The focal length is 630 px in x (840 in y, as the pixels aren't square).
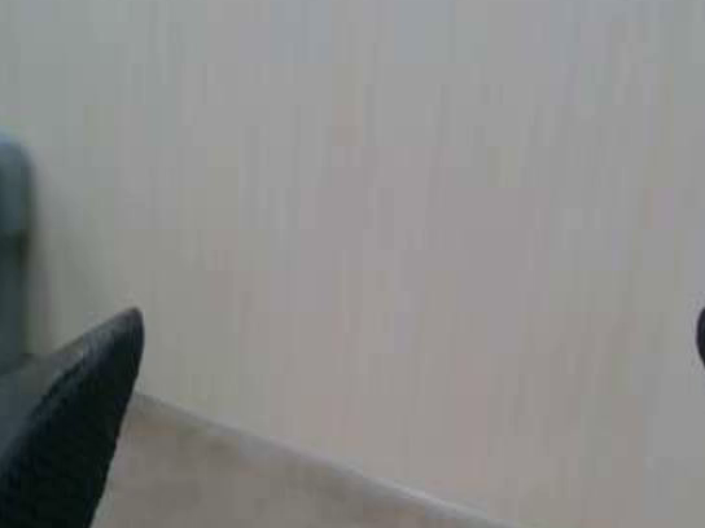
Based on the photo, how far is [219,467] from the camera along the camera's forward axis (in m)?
0.878

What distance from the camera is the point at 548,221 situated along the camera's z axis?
0.737 metres

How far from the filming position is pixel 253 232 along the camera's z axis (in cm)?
88.6

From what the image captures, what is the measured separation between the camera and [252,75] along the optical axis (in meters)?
0.836

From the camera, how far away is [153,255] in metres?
0.954

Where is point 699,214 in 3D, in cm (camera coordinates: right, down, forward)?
(37.3, -4.0, 67.6)

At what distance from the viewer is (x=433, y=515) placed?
848mm

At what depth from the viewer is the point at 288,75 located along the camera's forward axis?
2.682 ft

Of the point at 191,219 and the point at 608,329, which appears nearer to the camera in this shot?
the point at 608,329

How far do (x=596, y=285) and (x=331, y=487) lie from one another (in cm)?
40.8

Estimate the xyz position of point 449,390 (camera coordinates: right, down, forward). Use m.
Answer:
(0.127, 0.126, 0.829)

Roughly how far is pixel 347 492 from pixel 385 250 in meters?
0.261

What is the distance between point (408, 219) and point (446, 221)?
0.048 metres

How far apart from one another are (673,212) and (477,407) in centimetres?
29.3

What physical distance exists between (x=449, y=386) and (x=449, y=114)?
26.4 cm

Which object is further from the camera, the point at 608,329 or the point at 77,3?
the point at 77,3

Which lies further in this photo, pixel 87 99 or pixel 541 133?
pixel 87 99

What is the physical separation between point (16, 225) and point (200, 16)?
1.365 feet

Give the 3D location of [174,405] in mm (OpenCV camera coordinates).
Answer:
(-282, 169, 995)

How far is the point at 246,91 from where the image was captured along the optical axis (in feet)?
2.768

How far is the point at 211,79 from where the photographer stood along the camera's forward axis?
2.818ft
